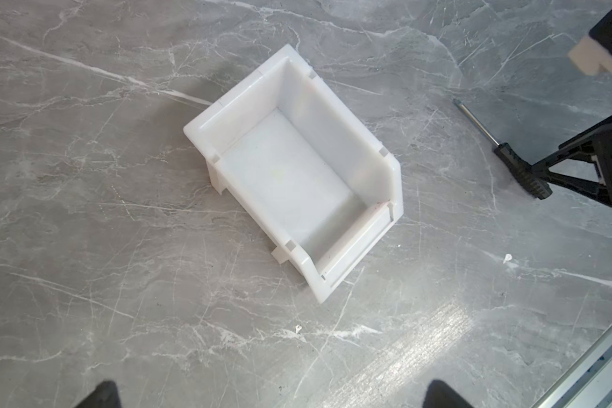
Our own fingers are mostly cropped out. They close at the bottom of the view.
Input: what is distance of the screwdriver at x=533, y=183 to the camera
In millimetres, please.
Output: About 352 millimeters.
Input: Relative to my fingertips, how far to the side is the screwdriver? In millimetres, please.
Output: 285 millimeters to the right.
